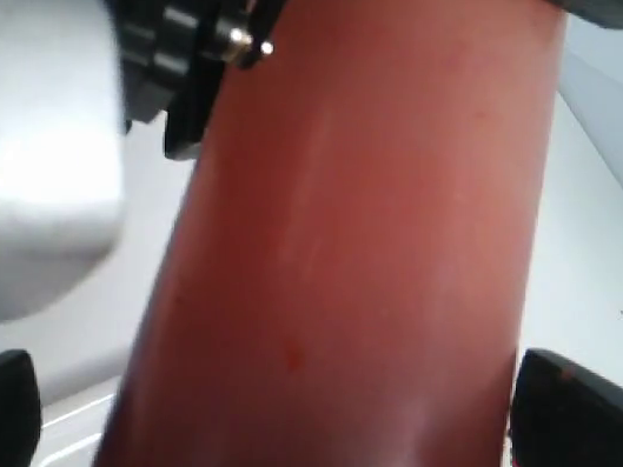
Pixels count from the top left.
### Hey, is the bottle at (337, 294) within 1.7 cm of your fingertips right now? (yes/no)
no

